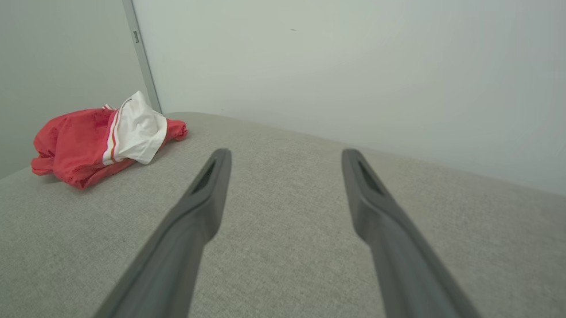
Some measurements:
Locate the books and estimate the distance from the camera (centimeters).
can't see any books
